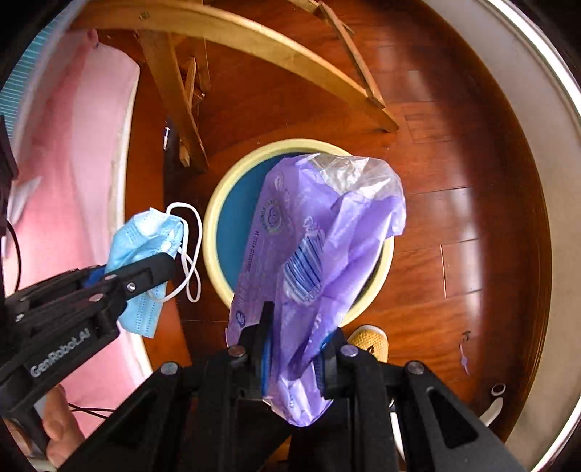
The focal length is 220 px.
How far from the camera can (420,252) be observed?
0.425m

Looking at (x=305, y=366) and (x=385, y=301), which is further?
(x=385, y=301)

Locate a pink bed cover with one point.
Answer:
(73, 163)

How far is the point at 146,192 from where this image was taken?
392 mm

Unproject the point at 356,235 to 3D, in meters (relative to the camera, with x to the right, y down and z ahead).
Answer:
(0.024, -0.005, 0.078)

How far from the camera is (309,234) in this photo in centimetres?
8.3

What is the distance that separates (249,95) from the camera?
1.740 ft

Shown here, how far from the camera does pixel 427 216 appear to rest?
41.6 cm

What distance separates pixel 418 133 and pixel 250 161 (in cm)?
41.0

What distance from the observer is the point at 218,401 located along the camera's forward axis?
0.161 feet

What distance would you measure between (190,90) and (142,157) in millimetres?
229

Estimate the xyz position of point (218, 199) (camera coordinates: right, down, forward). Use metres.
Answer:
(-0.098, -0.068, 0.280)

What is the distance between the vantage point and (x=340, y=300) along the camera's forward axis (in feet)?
0.252

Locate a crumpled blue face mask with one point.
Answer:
(145, 236)

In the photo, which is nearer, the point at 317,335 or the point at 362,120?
the point at 317,335

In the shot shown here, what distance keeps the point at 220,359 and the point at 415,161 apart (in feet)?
1.700

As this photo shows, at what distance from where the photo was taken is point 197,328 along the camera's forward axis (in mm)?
597

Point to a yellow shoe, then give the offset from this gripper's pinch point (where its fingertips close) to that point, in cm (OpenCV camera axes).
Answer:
[370,341], offset (16.5, 15.5, 28.6)

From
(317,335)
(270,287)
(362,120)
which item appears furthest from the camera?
(362,120)

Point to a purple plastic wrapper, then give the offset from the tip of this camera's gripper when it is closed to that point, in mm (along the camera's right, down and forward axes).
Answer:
(319, 232), offset (9, -43, -47)

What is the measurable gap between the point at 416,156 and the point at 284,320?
497mm
